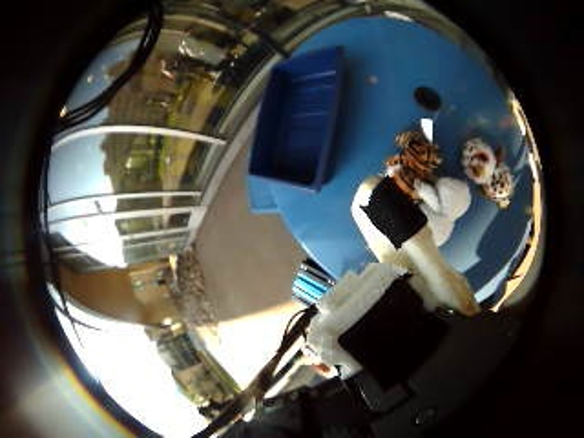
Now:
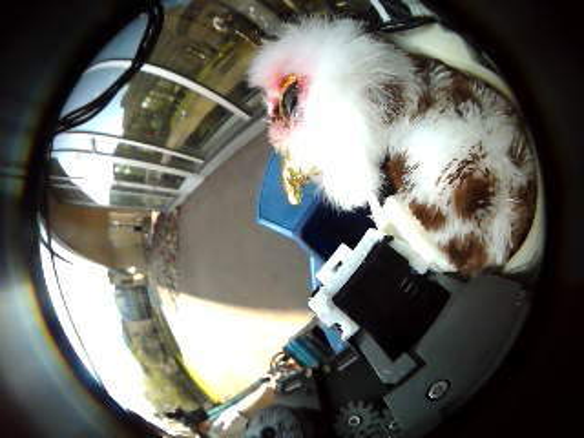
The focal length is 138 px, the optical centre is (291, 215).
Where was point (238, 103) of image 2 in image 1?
[211, 133]
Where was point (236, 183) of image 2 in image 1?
[234, 200]
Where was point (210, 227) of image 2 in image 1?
[225, 247]
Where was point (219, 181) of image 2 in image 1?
[220, 205]
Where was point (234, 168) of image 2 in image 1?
[228, 189]
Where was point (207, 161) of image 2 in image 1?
[203, 191]
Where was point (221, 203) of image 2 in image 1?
[228, 222]
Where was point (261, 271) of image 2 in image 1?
[278, 264]
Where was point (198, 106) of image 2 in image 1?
[179, 149]
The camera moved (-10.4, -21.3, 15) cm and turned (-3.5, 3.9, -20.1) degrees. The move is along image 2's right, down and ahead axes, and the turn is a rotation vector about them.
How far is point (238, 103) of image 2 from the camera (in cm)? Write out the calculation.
Match in image 1: (211, 133)
Lens distortion: too large to triangulate
Estimated depth ~ 114.2 cm
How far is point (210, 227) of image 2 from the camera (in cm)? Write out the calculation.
Match in image 1: (225, 247)
Lens distortion: too large to triangulate
Estimated depth ~ 199.4 cm
